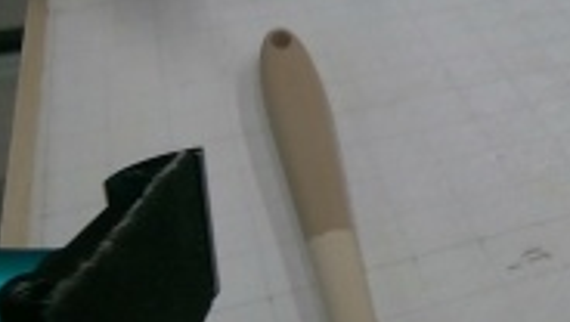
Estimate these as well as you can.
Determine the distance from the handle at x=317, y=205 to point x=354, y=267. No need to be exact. ~26 mm.
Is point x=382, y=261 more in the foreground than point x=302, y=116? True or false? True.
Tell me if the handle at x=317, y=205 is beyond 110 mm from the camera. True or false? True.
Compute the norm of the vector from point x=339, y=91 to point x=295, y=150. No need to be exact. ~52 mm.
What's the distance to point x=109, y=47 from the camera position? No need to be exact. ~330 mm.
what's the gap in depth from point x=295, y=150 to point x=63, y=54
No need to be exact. ~82 mm.
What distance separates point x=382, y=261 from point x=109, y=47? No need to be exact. ~177 mm.
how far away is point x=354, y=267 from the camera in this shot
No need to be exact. ~219 mm.
